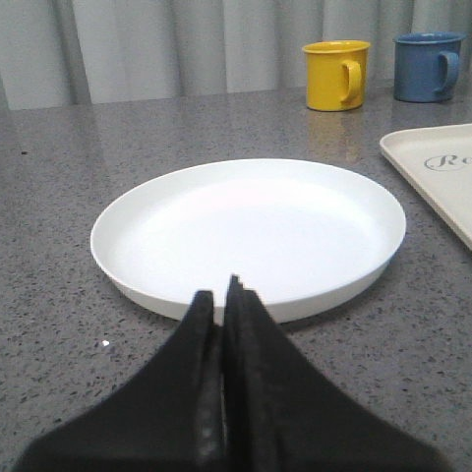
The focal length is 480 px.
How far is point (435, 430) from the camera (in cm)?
16.9
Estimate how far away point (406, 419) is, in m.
0.174
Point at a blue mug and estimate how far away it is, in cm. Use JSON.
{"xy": [427, 56], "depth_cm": 53.4}
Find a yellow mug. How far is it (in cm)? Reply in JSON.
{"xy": [335, 63], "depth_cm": 53.1}
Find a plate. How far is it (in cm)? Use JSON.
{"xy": [307, 231], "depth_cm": 30.6}
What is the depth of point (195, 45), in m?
0.689
